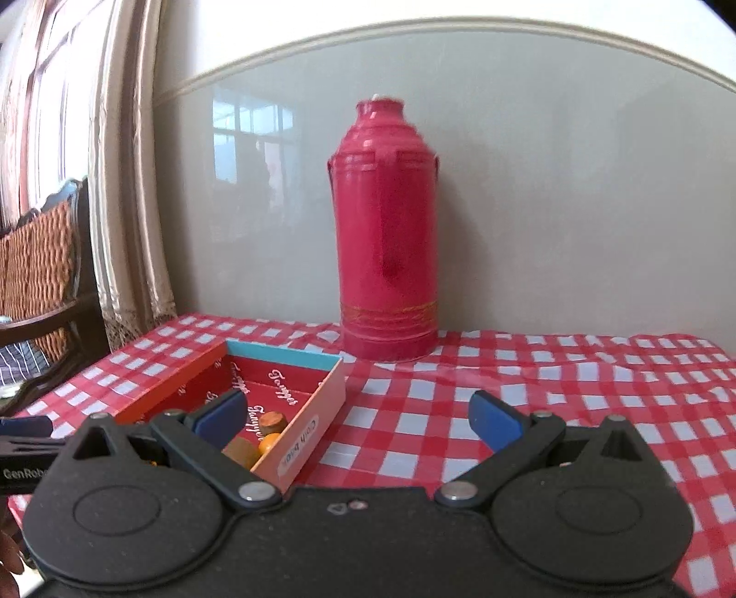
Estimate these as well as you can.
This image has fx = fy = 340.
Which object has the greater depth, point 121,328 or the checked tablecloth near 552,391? point 121,328
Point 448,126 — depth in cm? 47.8
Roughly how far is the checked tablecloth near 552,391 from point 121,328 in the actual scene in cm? 81.9
